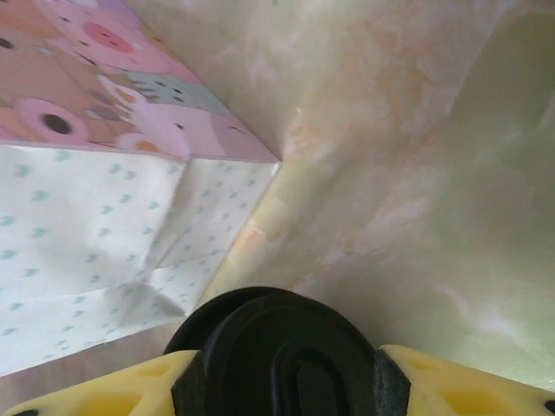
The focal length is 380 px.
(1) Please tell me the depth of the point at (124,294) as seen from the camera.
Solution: ~6.1 inches
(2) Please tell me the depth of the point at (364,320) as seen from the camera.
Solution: ~5.9 inches
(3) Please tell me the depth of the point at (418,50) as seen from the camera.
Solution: ~5.1 inches
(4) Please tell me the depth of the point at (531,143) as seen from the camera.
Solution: ~4.4 inches
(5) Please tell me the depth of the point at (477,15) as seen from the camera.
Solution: ~4.6 inches
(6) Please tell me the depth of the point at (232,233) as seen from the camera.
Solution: ~7.3 inches
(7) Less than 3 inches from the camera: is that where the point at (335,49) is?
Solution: no
